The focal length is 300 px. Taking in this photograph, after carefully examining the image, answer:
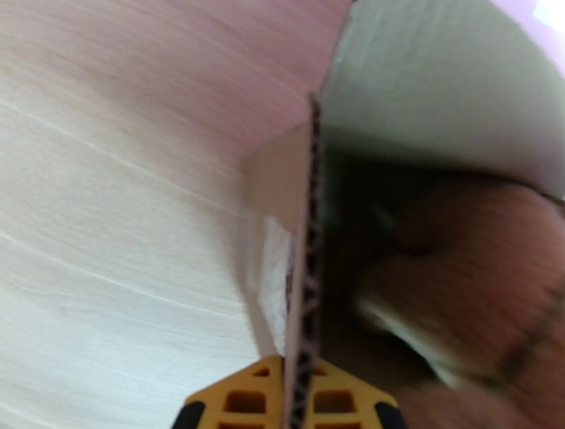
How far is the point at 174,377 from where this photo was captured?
0.753 ft

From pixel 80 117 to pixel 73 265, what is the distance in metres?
0.115

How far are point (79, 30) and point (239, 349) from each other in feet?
1.084

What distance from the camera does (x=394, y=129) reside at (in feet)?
0.350

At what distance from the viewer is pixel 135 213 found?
207mm

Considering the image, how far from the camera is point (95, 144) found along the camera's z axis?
184mm

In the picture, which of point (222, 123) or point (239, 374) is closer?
point (239, 374)

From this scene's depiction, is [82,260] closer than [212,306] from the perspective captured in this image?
Yes

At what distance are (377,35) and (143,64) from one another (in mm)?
206

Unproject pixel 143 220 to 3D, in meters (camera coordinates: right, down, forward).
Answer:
(-0.112, 0.000, 0.211)

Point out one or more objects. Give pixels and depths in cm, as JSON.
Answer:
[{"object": "express box", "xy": [438, 85], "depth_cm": 7.9}]

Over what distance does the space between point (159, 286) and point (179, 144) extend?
11.6 cm

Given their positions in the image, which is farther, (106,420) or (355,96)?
(106,420)

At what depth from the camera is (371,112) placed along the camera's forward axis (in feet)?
0.322

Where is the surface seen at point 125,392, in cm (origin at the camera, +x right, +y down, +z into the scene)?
(-14.8, 15.8, 20.3)

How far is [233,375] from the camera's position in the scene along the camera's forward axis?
0.074 meters

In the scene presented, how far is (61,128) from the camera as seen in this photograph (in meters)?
0.166

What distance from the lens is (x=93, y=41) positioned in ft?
0.544
